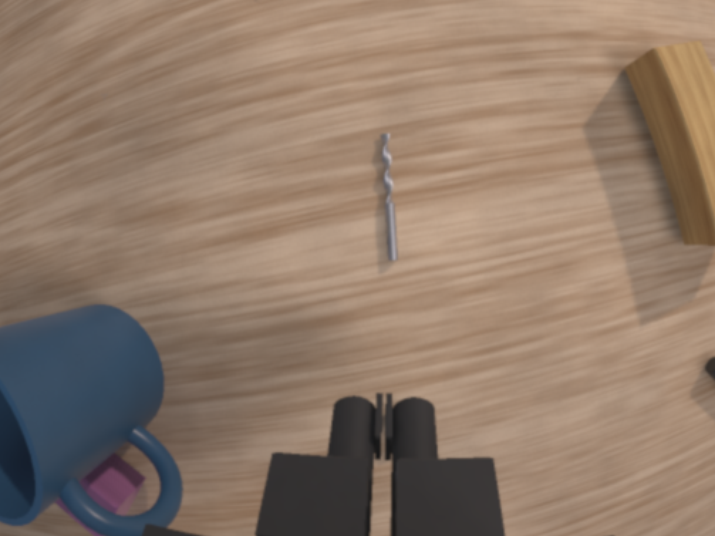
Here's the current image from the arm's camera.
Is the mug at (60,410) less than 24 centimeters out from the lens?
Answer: Yes
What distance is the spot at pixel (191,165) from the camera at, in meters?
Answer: Maybe 0.18 meters.
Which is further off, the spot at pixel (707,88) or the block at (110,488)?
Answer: The farther one is the block at (110,488).
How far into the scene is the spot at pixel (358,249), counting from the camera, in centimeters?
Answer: It's roughly 18 centimeters from the lens.
